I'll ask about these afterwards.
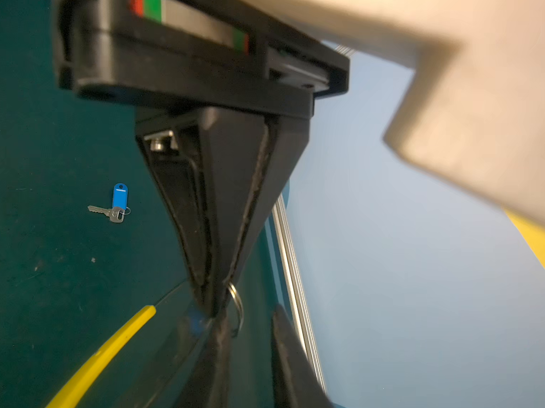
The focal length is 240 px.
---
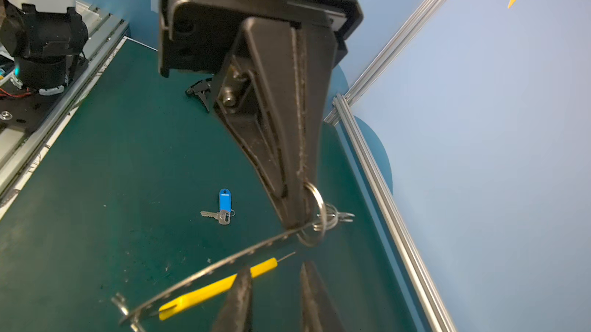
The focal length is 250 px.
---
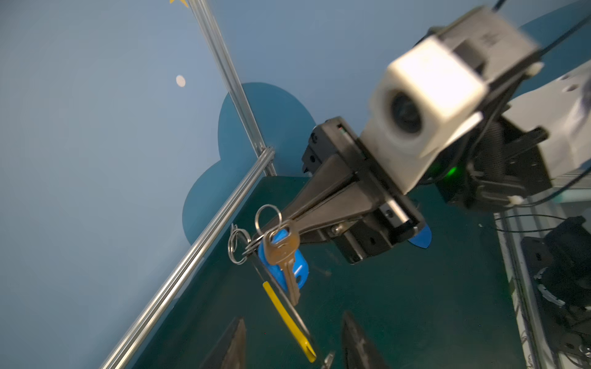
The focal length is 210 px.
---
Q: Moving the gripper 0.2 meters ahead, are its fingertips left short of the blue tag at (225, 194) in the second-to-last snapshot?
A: yes
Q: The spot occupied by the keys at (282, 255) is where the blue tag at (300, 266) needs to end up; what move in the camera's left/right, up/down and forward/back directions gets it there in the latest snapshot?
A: left by 0.010 meters, up by 0.009 meters, back by 0.013 meters
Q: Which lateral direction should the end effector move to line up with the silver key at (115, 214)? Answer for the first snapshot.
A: left
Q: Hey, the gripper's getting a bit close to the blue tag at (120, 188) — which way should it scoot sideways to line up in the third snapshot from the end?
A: left
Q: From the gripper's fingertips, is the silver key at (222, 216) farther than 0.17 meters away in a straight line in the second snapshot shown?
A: yes
